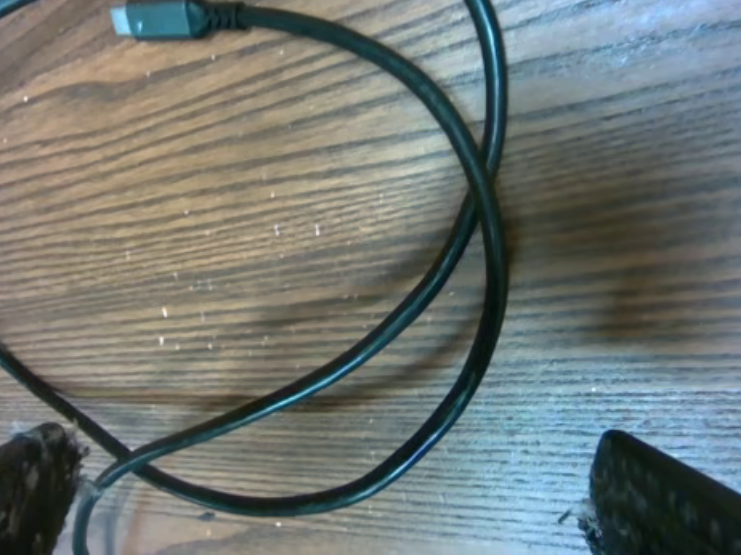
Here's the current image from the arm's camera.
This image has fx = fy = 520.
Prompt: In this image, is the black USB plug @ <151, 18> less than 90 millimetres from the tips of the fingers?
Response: no

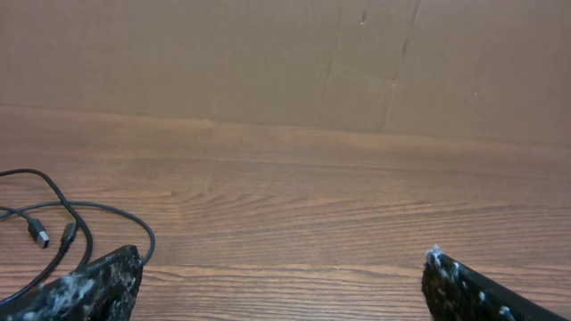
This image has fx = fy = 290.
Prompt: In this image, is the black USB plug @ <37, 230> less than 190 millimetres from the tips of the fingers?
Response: no

